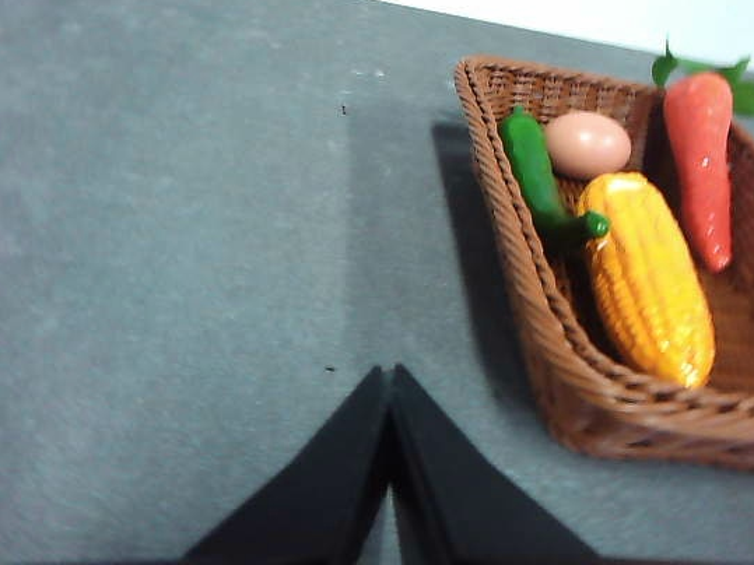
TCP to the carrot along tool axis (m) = 0.28
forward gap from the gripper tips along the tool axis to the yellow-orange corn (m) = 0.15
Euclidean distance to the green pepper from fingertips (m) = 0.27
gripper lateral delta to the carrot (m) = 0.19 to the right
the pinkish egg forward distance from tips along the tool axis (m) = 0.30
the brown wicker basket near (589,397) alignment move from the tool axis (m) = 0.07 to the right; 0.06 down
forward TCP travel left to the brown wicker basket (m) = 0.07
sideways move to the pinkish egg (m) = 0.13 to the right
